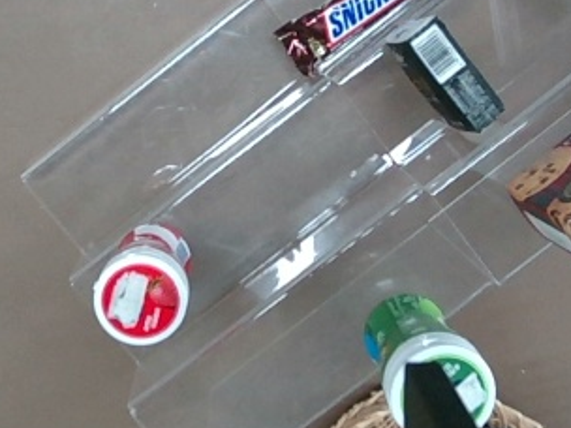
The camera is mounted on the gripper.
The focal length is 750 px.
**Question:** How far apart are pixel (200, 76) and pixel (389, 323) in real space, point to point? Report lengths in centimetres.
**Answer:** ~24.8 centimetres

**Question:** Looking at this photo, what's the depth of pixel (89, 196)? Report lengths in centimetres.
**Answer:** Its depth is about 58.7 centimetres.

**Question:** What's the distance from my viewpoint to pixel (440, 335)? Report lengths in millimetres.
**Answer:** Roughly 389 millimetres.

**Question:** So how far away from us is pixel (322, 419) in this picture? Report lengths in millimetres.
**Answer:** Around 647 millimetres.

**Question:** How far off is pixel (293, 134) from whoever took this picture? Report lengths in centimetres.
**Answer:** Pixel (293, 134) sits about 58.9 centimetres away.

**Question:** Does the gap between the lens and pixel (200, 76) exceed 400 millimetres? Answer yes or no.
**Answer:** Yes.

